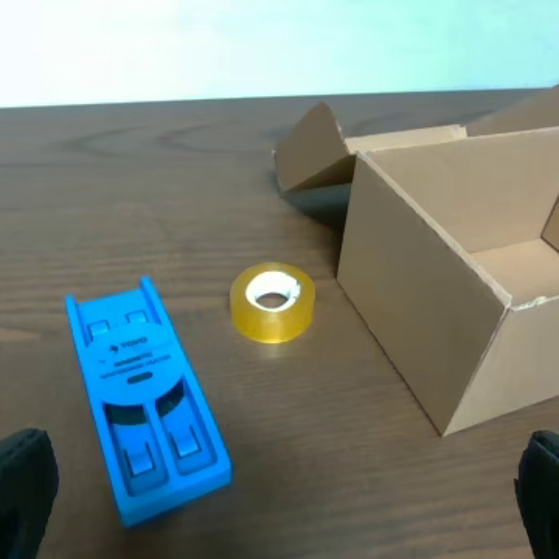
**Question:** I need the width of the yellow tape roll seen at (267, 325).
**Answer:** 5.2 cm

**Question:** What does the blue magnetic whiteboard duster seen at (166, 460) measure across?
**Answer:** 5.2 cm

